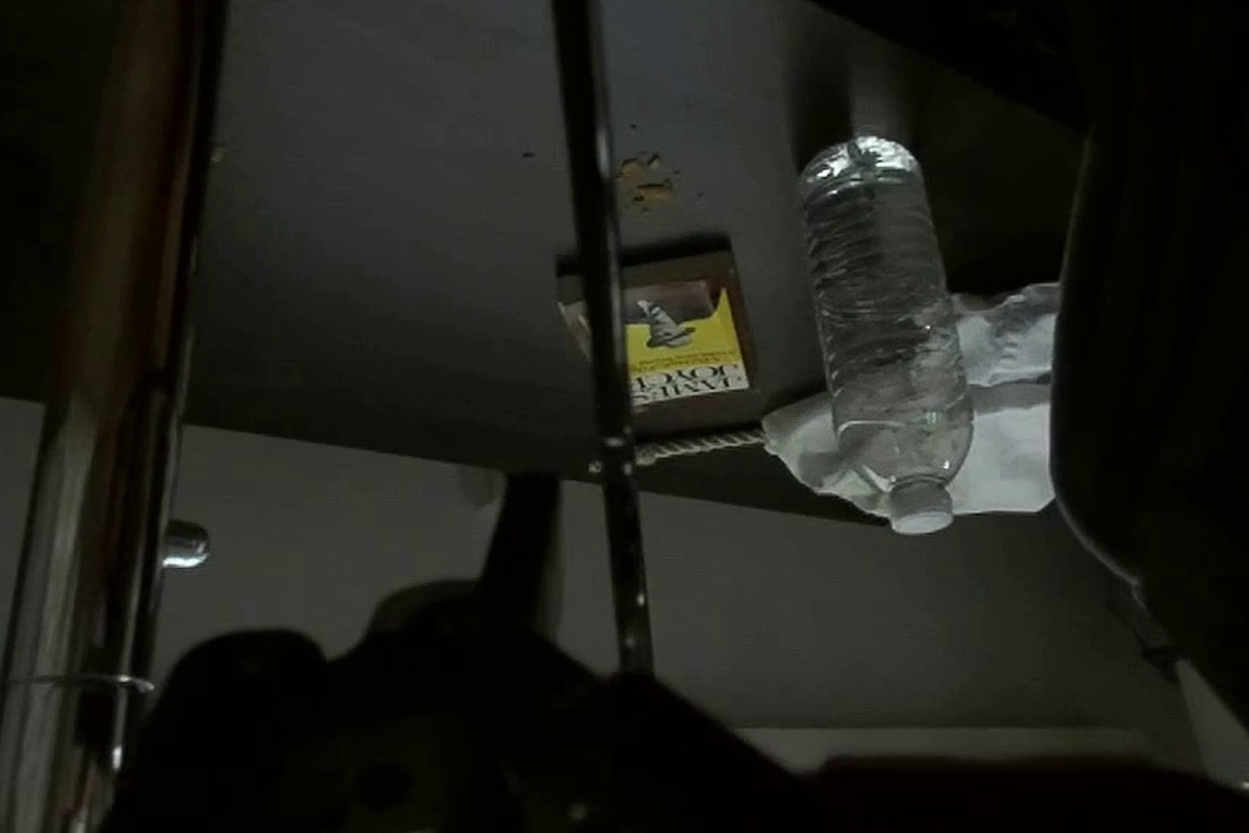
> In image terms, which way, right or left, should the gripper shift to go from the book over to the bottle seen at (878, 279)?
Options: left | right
right
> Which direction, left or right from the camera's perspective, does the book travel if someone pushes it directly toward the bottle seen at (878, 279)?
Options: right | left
right
